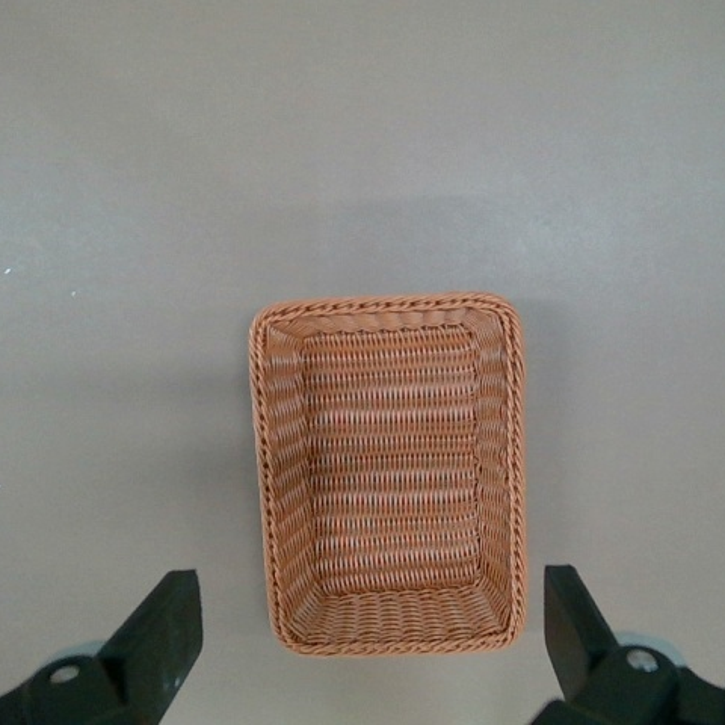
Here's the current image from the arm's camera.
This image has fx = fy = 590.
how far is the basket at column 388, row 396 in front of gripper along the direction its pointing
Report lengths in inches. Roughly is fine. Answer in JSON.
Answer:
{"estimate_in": 16}
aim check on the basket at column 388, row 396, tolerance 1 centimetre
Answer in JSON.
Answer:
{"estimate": false}
